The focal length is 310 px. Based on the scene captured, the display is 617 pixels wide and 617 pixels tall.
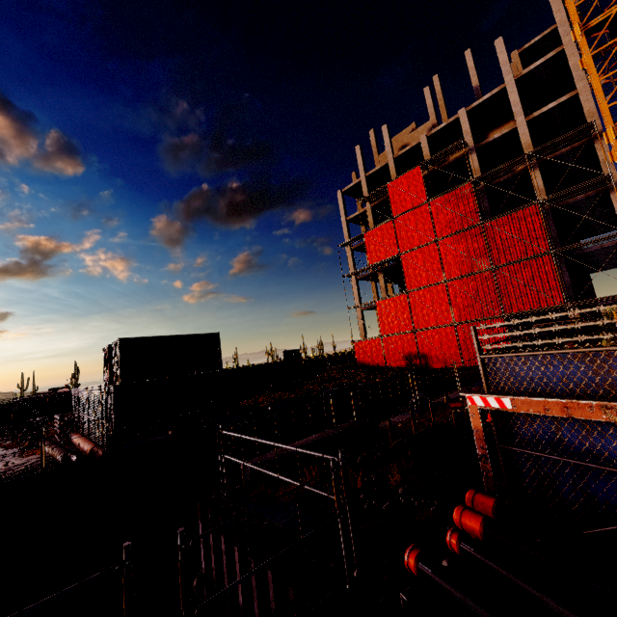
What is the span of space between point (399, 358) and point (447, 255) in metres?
11.1

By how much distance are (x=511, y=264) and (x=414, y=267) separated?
8.42 meters

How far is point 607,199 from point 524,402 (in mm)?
30910

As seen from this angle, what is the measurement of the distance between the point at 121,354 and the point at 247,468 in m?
14.3

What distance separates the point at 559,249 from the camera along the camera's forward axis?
22.5m

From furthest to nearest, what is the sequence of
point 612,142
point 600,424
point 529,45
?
point 529,45
point 612,142
point 600,424

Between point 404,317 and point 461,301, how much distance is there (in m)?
5.81

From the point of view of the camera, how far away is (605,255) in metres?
25.5

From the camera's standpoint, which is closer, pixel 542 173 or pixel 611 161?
pixel 611 161

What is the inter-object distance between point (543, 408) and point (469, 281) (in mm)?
26689

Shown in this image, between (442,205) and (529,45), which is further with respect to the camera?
(529,45)

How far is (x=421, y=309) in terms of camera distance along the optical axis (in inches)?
1189

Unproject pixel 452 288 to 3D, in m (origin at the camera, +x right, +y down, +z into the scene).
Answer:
(13.09, -1.79, 28.02)

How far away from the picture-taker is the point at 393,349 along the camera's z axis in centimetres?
3247

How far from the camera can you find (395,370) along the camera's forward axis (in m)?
29.1

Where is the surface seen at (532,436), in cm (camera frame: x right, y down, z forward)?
(264, 150, 363)

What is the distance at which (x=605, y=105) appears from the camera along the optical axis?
12.7m

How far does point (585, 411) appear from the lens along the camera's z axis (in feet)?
9.32

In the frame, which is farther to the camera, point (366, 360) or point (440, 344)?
point (366, 360)

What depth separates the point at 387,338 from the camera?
109 feet

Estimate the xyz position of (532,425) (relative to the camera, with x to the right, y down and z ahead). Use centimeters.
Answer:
(263, 137, 362)

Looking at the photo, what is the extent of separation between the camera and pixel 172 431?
15.3m

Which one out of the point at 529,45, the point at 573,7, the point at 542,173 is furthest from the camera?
the point at 529,45
